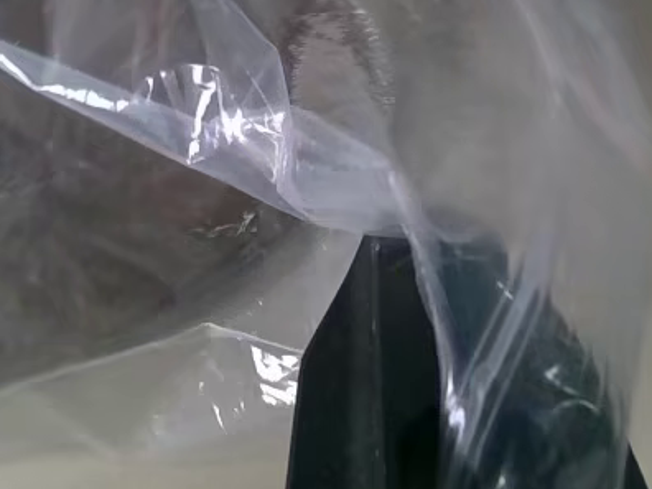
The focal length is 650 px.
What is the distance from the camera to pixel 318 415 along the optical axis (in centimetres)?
6.5

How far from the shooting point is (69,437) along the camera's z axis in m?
0.157

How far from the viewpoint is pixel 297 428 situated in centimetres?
6.5

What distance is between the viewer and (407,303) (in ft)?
0.234

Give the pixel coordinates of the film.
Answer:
[502, 181]

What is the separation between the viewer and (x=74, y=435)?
0.514 feet

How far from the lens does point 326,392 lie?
0.066 meters
